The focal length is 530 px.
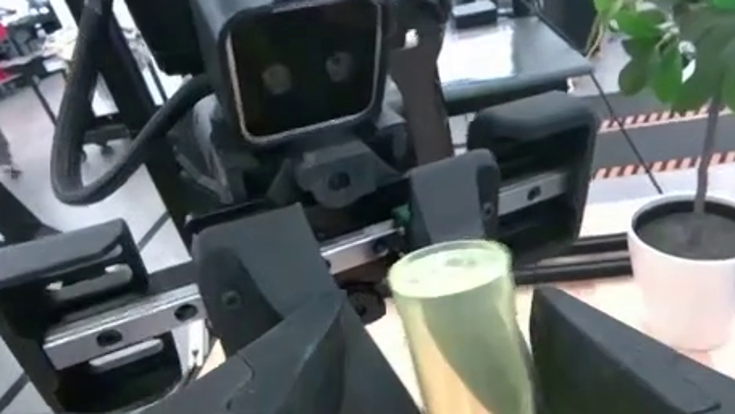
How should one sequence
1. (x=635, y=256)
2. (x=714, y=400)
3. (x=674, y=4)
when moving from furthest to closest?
(x=635, y=256) > (x=674, y=4) > (x=714, y=400)

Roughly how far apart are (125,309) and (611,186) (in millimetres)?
2572

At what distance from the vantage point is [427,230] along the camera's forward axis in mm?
148

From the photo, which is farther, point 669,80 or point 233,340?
point 669,80

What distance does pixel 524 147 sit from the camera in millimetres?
187

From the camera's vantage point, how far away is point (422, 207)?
5.88 inches

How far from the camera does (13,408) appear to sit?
6.412ft

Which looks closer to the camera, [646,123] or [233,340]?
[233,340]

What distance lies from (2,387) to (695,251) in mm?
2421

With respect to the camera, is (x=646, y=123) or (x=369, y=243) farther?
(x=646, y=123)

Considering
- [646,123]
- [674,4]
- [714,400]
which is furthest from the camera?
[646,123]

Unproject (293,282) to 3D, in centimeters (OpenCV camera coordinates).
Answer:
(-1.9, 1.9, 13.3)

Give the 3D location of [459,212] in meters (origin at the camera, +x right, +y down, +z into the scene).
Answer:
(0.027, 0.002, 0.150)

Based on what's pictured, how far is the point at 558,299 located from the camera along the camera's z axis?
0.311 ft

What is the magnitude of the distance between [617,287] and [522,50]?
0.689 m

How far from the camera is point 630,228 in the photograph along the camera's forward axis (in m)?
0.556

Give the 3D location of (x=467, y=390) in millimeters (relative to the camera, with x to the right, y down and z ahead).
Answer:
(19, 34, 95)

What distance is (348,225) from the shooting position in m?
0.169

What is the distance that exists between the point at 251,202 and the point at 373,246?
40 millimetres

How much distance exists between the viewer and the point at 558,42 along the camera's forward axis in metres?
1.171

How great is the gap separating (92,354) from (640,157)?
2.775 meters

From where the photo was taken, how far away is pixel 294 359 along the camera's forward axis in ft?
0.240

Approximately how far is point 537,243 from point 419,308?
0.385 feet
